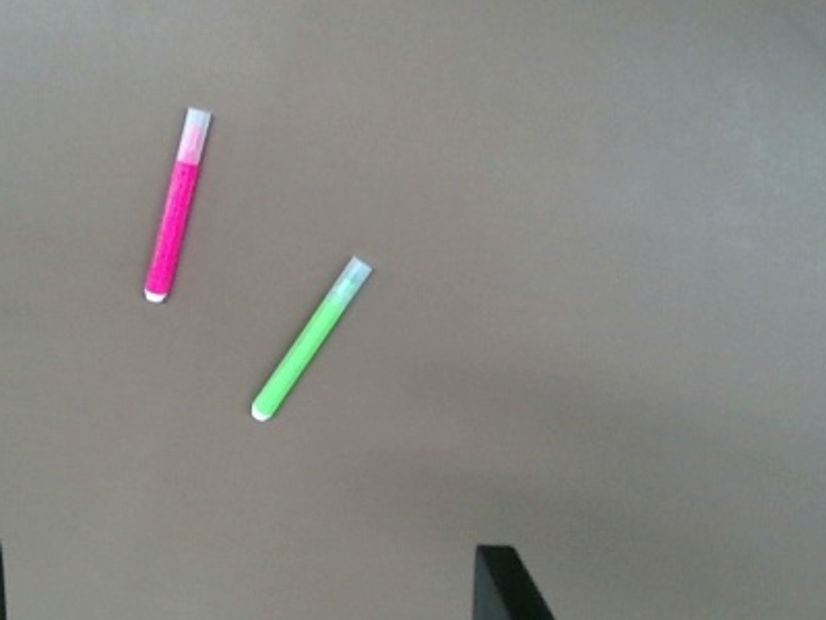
EE-frame delta to the magenta-pink pen @ [160, 280]: left: 8.2 centimetres / up: 1.1 centimetres / forward: 38.9 centimetres
the light green pen @ [329, 311] sideways correction: right: 3.4 centimetres
gripper advance to level with the light green pen @ [329, 311]: 38.3 centimetres
